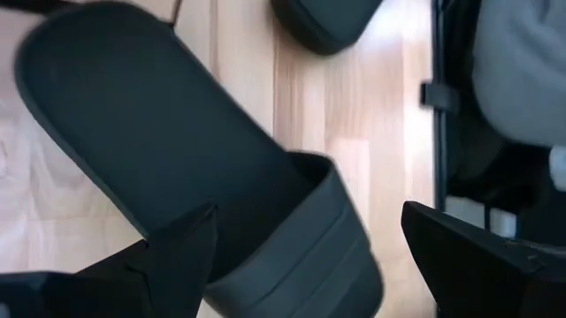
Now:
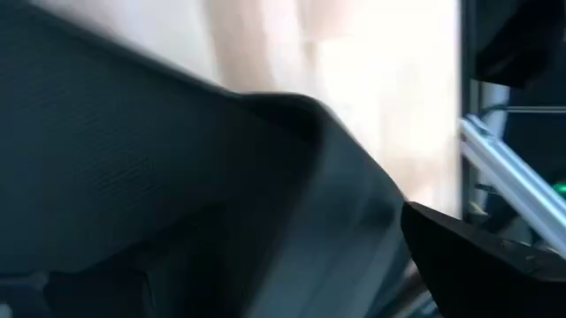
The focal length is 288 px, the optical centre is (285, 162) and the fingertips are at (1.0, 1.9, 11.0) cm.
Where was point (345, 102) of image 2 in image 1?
[349, 176]
